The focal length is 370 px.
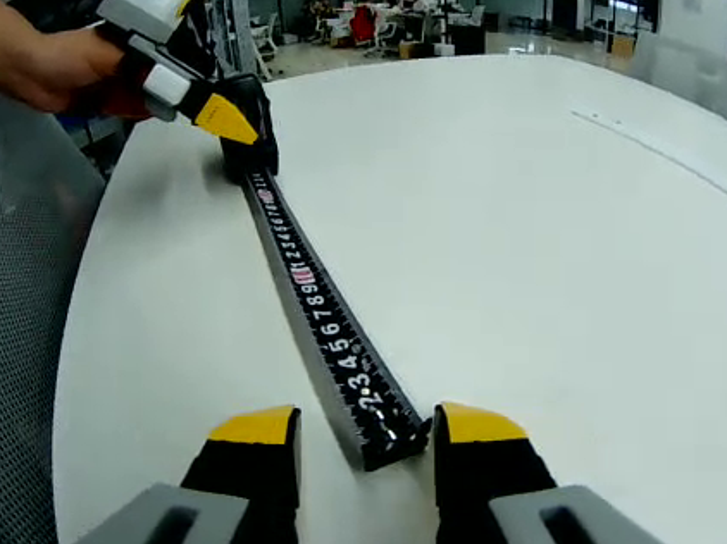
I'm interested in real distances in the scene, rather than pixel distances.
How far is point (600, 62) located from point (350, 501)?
564.2 centimetres

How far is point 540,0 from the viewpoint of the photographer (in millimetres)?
4409

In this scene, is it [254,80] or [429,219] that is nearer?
[429,219]

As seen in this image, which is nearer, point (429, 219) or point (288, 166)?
point (429, 219)

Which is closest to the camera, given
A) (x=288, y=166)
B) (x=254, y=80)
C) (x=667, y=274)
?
(x=667, y=274)

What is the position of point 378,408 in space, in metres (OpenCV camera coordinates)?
(0.005, 0.049, 0.123)

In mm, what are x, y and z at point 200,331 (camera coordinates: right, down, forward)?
(-83, 32, 172)

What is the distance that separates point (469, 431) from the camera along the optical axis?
91mm

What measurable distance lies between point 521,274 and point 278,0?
21.273 feet

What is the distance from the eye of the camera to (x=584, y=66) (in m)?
0.727

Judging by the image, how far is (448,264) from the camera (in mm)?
199

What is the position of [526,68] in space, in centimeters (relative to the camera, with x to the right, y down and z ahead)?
(35.1, -43.0, 63.5)

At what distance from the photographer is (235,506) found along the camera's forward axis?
5.8 centimetres

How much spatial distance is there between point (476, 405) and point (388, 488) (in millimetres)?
48

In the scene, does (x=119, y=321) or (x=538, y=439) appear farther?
(x=119, y=321)

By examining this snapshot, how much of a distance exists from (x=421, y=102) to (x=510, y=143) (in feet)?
0.537

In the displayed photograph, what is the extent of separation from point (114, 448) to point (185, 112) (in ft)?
0.756

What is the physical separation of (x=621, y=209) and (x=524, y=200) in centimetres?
8.4

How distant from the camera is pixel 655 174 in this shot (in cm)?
26.7

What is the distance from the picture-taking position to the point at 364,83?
534 millimetres

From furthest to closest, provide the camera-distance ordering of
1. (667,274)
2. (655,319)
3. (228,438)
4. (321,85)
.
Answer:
(321,85) > (667,274) > (655,319) > (228,438)

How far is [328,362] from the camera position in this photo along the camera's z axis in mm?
141

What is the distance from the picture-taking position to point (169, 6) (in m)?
0.196
